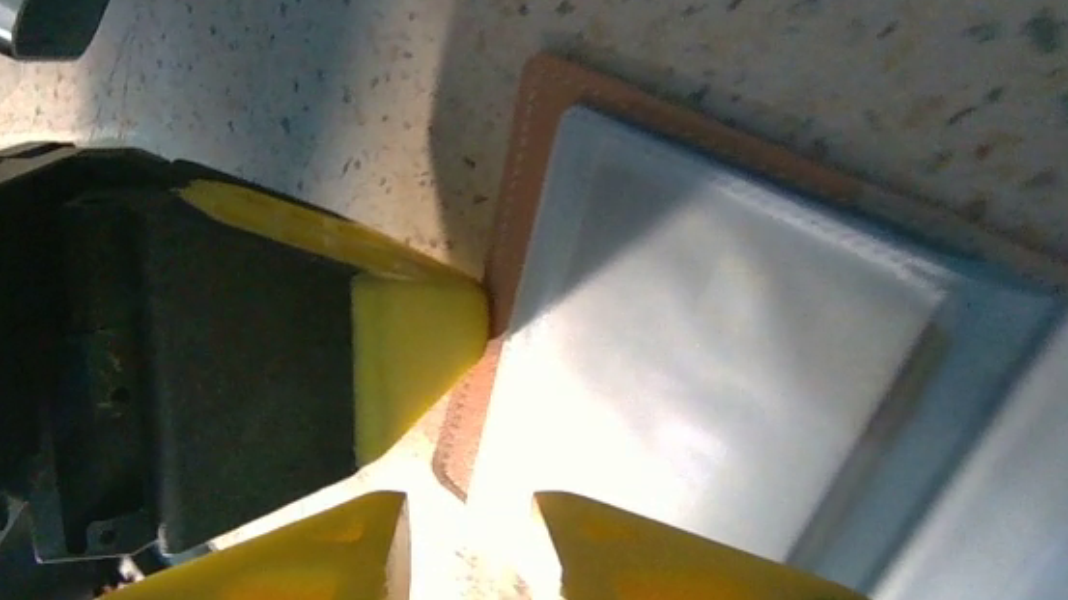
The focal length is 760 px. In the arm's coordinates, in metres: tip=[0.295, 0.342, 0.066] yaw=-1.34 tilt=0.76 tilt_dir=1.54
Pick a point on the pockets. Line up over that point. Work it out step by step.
Pockets: pixel (707, 357)
Where the gripper would land: (649, 404)
Offset right in the picture ≈ 0.009 m
Offset up in the picture ≈ 0.012 m
Picture right, in the arm's axes = (cos(yaw), sin(yaw)) = (cos(-1.34), sin(-1.34)) = (0.229, -0.973)
Picture up, in the arm's axes = (-sin(yaw), cos(yaw)) = (0.973, 0.229)
Move = offset right × picture right + offset up × picture up = 0.009 × (0.229, -0.973) + 0.012 × (0.973, 0.229) = (0.014, -0.006) m
New position = tip + move = (0.295, 0.342) + (0.014, -0.006) = (0.309, 0.336) m
Length of the move = √(0.014² + (-0.006)²) = 0.015 m
Lined up to begin with (within 0.02 m)? 0.015 < 0.02, so yes
